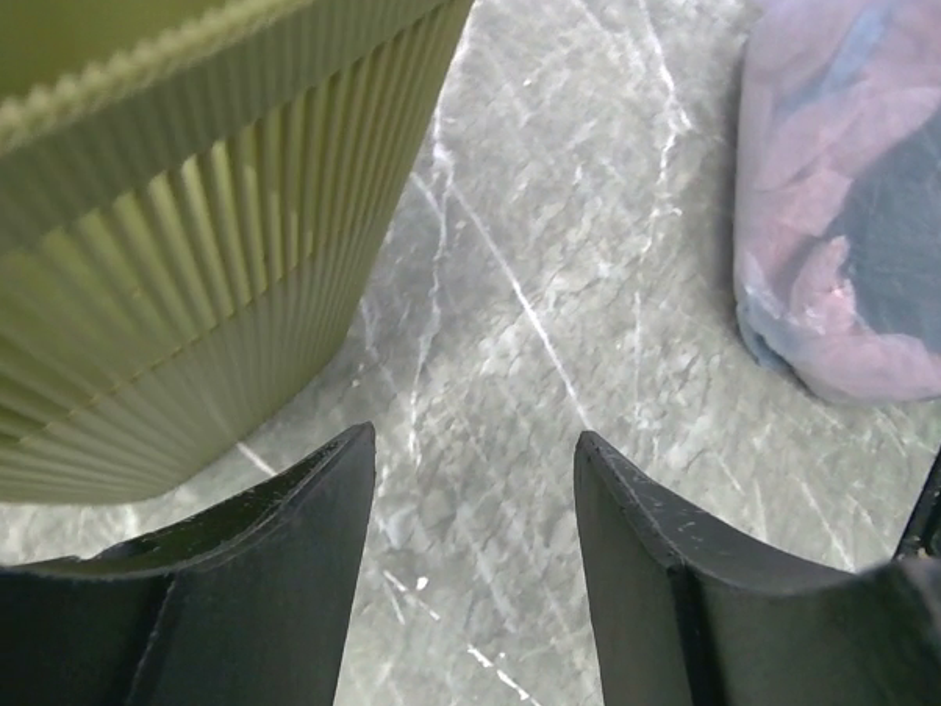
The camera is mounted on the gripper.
[request] What's the horizontal offset of the trash bag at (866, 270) from the tool tip in this view?
[reply] right 21.5 cm
[request] Depth of the trash bag from the viewer?
[reply] 34.7 cm
